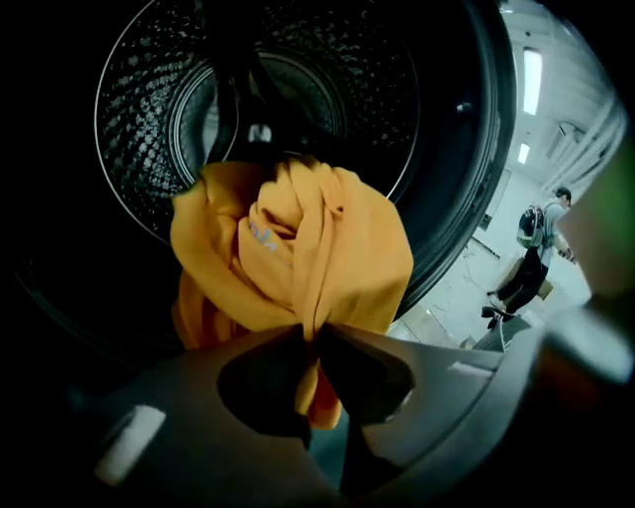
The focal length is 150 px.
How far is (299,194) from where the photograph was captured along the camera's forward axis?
120 millimetres

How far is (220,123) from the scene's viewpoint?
0.266 m

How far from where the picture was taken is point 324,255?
0.112 m

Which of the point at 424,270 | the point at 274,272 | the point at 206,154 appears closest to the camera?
the point at 274,272

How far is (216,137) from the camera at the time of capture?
0.286 meters

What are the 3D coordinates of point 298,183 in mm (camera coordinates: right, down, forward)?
(-17, -62, 123)

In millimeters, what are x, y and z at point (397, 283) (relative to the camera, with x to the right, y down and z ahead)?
(73, 27, 127)

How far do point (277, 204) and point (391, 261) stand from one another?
0.111m

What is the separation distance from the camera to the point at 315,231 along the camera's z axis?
0.116 metres

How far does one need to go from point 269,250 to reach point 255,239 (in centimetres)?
1.5

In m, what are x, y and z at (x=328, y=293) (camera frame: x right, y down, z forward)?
(0.009, 0.029, 0.109)

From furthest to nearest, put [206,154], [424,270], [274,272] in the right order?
[206,154] > [424,270] > [274,272]

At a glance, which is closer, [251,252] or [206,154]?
[251,252]

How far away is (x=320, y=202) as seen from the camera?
12.1 centimetres

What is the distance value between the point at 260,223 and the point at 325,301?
0.082m

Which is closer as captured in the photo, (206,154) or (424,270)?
(424,270)

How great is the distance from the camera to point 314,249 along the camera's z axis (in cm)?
11.4

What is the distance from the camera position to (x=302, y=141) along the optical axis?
0.402 metres

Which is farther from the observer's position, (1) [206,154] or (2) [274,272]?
(1) [206,154]

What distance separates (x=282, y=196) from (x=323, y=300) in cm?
9.1

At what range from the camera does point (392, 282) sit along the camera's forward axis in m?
0.126

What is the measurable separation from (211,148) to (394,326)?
83.2 cm

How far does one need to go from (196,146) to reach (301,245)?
44.2cm
